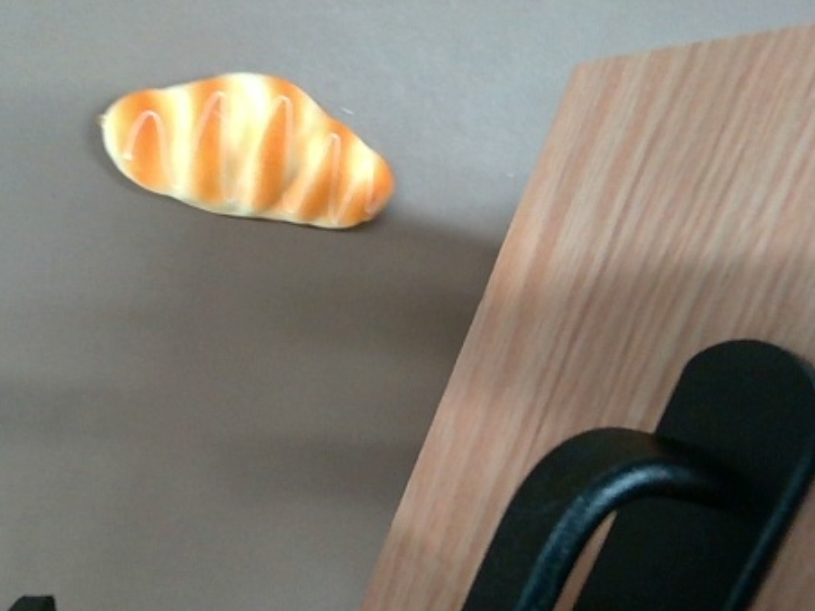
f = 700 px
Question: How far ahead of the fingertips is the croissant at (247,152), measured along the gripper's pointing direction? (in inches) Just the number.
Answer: 6.1

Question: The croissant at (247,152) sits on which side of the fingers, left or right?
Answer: left

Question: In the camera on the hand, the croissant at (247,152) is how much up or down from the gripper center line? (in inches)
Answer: 4.4 up

